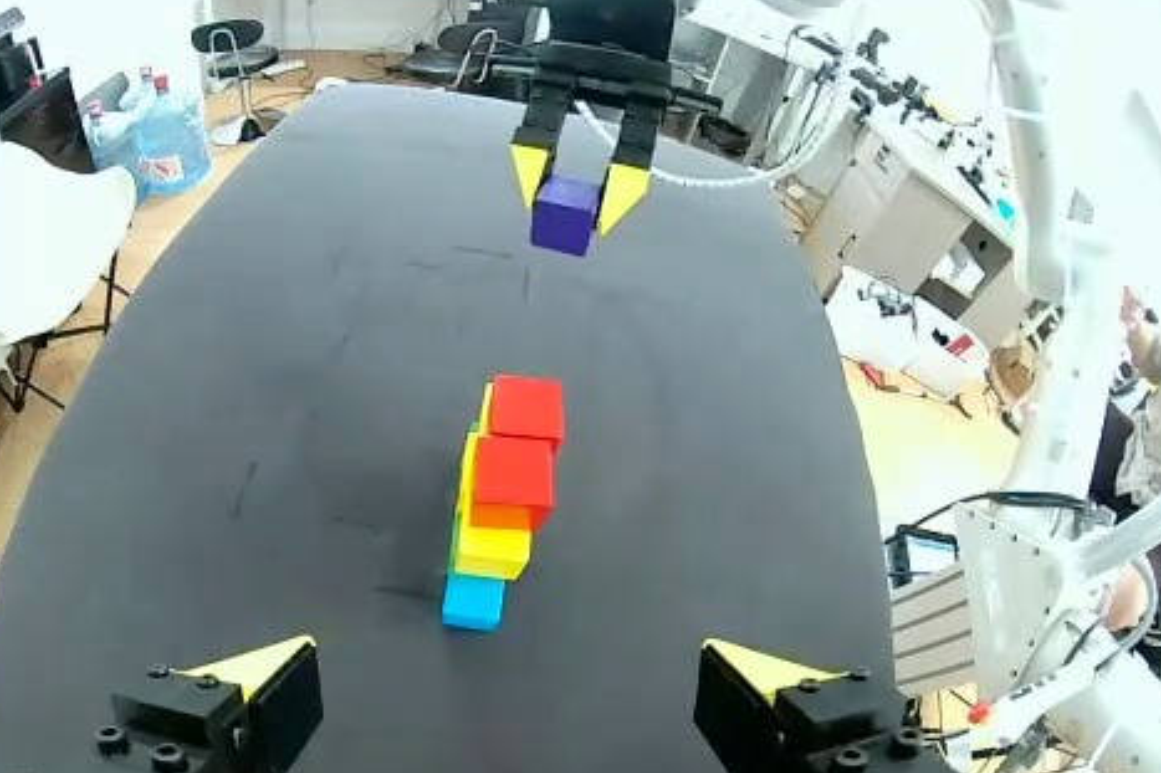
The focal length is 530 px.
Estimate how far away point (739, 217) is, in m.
0.568
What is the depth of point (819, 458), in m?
0.398
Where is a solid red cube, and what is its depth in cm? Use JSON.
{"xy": [528, 408], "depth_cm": 23.0}
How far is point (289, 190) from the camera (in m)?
0.458
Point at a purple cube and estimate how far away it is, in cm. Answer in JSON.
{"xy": [568, 202], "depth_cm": 23.6}
